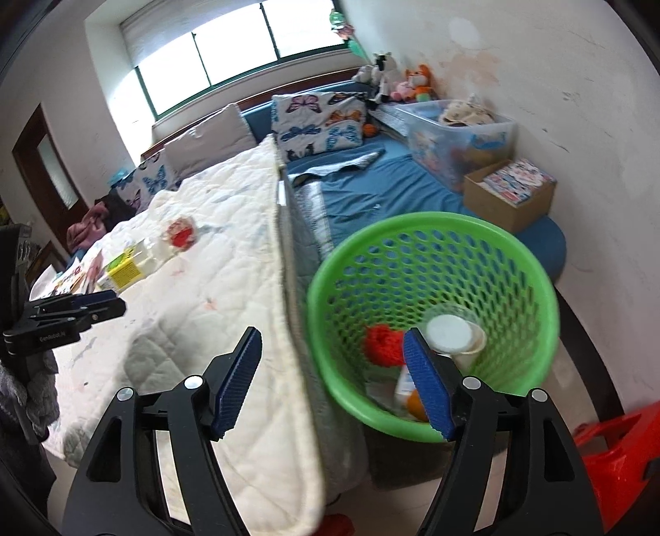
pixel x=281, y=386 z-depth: 6.8 inches
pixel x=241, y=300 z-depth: 9.5 inches
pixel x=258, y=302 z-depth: 9.2 inches
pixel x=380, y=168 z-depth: 39.9 inches
